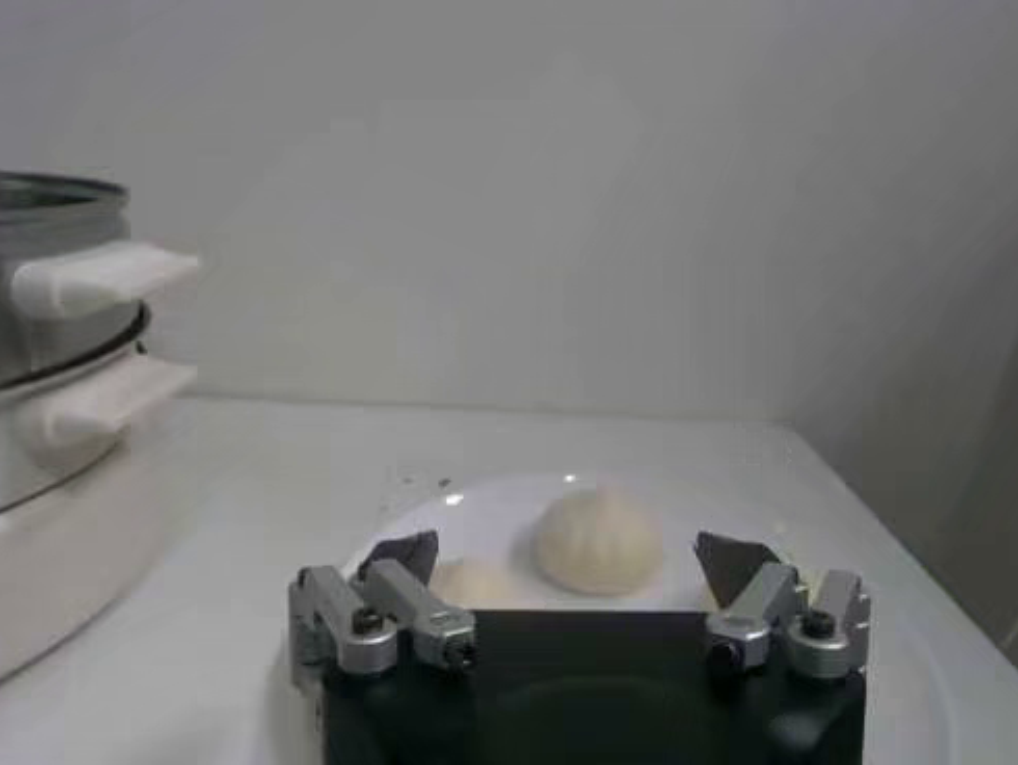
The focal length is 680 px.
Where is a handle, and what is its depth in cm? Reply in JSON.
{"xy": [94, 279], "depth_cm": 29.4}
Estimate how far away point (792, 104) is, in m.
0.610
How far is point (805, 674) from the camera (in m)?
0.148
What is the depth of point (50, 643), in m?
0.342
